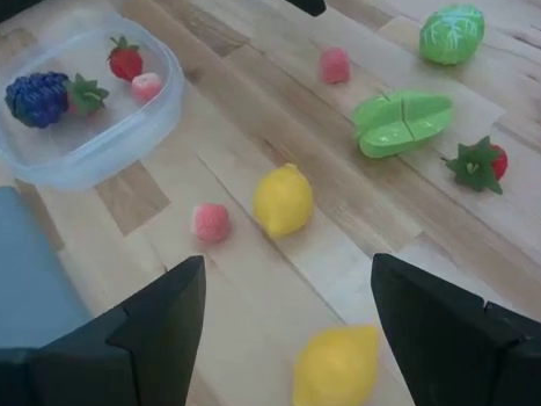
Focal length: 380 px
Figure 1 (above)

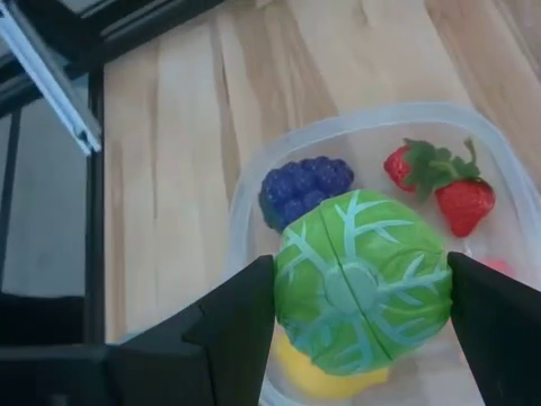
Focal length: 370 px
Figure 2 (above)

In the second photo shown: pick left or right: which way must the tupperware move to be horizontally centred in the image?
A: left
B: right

A

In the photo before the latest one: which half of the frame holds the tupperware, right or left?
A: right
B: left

B

